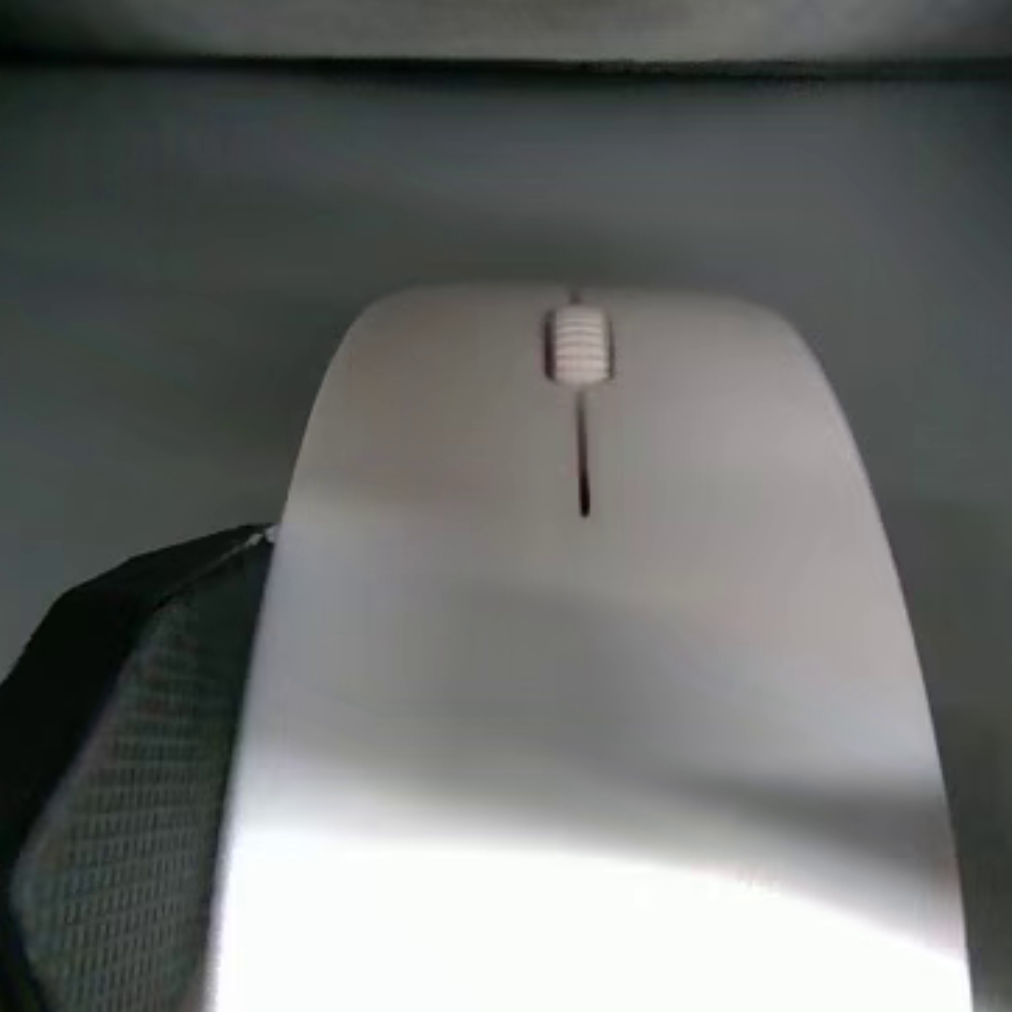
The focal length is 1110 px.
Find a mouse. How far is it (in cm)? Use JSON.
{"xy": [591, 803], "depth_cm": 7.6}
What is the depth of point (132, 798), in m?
0.07
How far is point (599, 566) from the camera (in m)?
0.09
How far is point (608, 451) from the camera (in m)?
0.10
